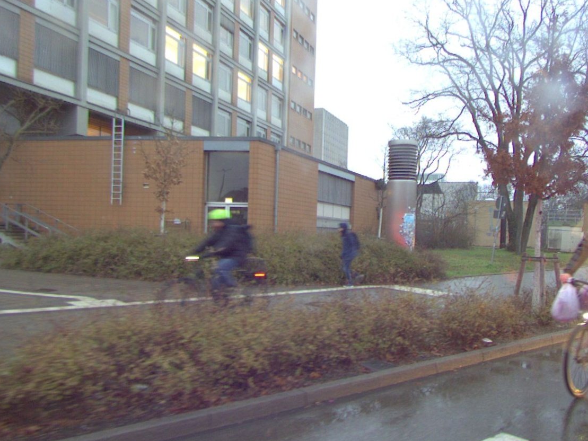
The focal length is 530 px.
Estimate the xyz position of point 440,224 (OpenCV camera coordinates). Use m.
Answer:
(11.84, 0.32, 42.45)

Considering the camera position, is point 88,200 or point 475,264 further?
point 88,200

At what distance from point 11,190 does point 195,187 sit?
9.64 meters

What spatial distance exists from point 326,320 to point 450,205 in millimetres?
41247

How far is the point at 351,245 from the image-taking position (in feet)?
44.7

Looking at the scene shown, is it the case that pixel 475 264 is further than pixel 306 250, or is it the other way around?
pixel 475 264

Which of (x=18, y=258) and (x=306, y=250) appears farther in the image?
(x=18, y=258)

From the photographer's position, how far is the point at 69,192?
24326 millimetres

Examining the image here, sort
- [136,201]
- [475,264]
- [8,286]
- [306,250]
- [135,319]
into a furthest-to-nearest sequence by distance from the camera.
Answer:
[136,201]
[475,264]
[306,250]
[8,286]
[135,319]

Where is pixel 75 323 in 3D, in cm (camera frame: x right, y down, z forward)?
(-208, 95, 500)

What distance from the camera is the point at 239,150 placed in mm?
22344

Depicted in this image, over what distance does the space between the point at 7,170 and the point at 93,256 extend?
13674 mm

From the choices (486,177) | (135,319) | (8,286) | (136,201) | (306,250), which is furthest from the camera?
(136,201)

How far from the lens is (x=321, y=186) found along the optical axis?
92.5ft

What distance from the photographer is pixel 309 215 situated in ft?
86.6

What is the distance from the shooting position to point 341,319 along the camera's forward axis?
6.74 meters

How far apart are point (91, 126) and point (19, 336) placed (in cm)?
2856

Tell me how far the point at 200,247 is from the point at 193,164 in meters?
15.2

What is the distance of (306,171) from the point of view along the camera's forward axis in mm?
26038

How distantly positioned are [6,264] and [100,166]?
8743 mm

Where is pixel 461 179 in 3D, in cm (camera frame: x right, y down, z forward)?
(1403, -327, 4420)

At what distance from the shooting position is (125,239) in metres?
15.4

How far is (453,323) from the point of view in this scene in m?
6.84
